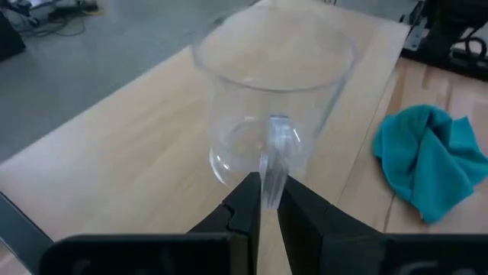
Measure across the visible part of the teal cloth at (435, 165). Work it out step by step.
Actual size ≈ 13.8 cm
Edges: (407, 109), (455, 204)
Size in pixels = √((455 − 407)² + (204 − 109)²) = 106 px
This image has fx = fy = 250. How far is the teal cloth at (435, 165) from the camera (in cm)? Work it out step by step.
Distance = focal length × actual size / size in pixels = 250 × 13.8 / 106 = 32.5 cm
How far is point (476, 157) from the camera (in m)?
0.350
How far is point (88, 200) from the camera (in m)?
0.169
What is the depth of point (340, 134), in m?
0.221
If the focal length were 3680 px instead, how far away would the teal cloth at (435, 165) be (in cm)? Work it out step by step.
Distance = focal length × actual size / size in pixels = 3680 × 13.8 / 106 = 479.1 cm
